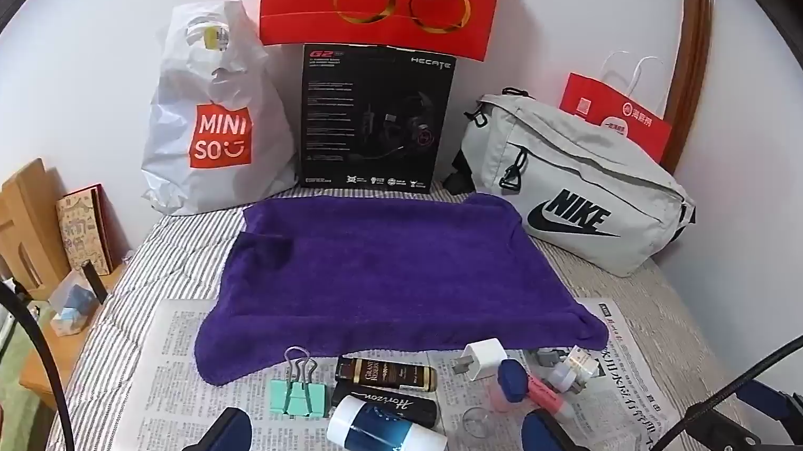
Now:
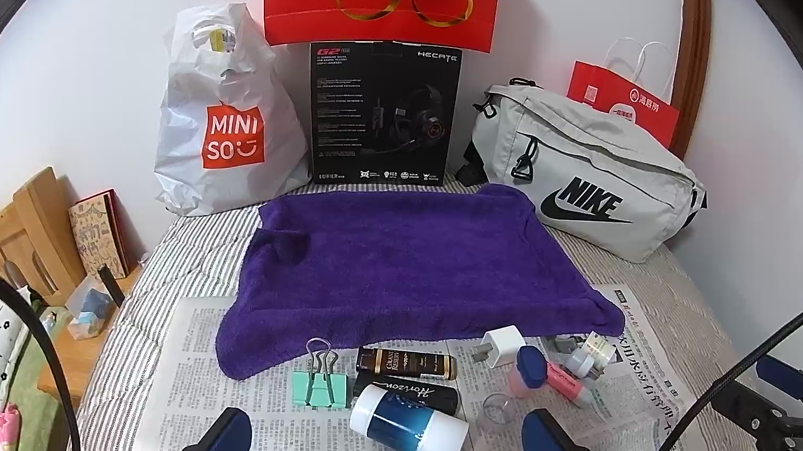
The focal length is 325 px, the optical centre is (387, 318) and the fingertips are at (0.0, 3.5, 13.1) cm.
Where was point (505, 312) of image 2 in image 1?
[489, 324]
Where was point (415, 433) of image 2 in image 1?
[393, 445]
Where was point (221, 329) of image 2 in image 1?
[200, 334]
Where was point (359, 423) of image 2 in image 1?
[337, 434]
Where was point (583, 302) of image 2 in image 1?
[567, 316]
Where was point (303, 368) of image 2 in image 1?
[281, 375]
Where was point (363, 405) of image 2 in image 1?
[341, 415]
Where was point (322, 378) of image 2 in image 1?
[300, 387]
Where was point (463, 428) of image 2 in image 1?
[442, 441]
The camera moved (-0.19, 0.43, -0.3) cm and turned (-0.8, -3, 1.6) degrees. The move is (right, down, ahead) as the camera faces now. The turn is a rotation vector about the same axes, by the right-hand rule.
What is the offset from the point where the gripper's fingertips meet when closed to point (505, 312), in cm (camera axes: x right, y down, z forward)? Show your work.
In image 1: (489, 324)
Lens distortion: small
Corrected for the turn = (489, 324) rotated by (0.8, 3, -1.6) degrees = (508, 316)
Parallax in y = 316 - 312 = 4 px, too small to triangulate
Estimated depth ~ 27.2 cm
Right of the camera ~ 10.3 cm
Down from the camera ~ -0.6 cm
Offset = (right, down, depth) - fingertips = (10.3, -0.6, 27.2) - (0.0, 3.5, 13.1) = (10.3, -4.1, 14.1) cm
Is that point where the fingertips would close? no
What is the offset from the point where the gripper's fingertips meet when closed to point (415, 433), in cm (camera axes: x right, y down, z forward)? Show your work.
In image 1: (393, 445)
Lens distortion: small
Corrected for the turn = (393, 445) rotated by (0.8, 3, -1.6) degrees = (413, 440)
Parallax in y = 440 - 433 = 7 px, too small to triangulate
Estimated depth ~ 19.5 cm
Right of the camera ~ 1.8 cm
Down from the camera ~ 7.2 cm
Offset = (right, down, depth) - fingertips = (1.8, 7.2, 19.5) - (0.0, 3.5, 13.1) = (1.8, 3.7, 6.4) cm
Is that point where the fingertips would close? no
